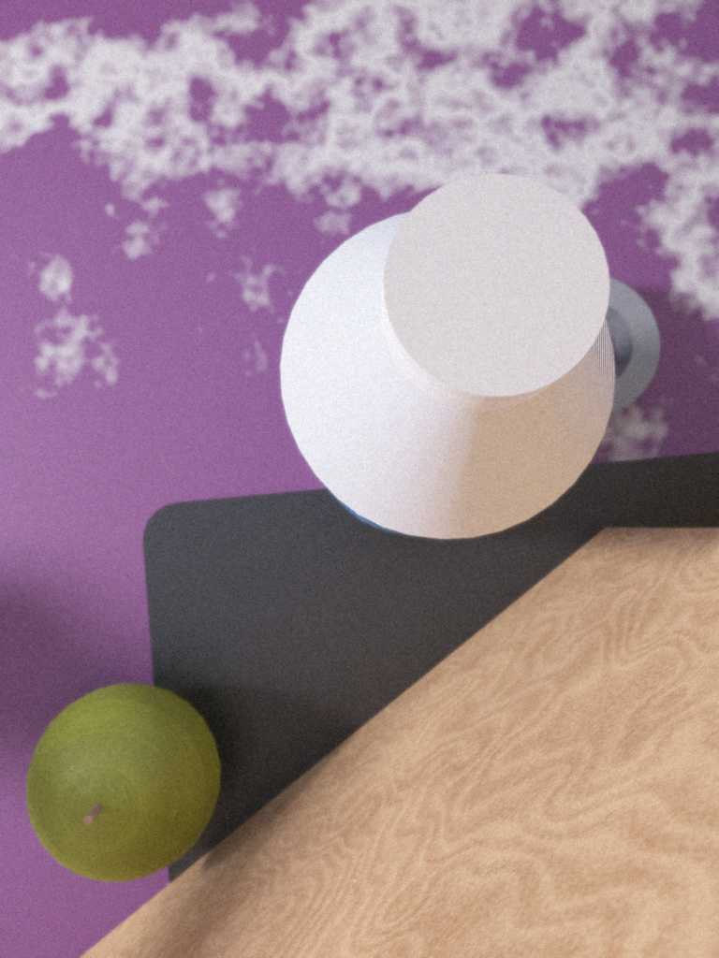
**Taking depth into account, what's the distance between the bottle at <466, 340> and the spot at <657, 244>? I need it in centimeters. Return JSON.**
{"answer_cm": 24.1}

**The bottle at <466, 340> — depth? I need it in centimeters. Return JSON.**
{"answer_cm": 10.9}

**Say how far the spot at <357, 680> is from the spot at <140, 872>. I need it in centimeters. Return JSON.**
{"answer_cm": 9.6}

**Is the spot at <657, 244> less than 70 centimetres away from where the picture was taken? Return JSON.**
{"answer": true}

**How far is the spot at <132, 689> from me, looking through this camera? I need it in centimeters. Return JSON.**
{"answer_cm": 27.3}

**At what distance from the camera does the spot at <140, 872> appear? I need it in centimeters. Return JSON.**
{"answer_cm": 25.7}

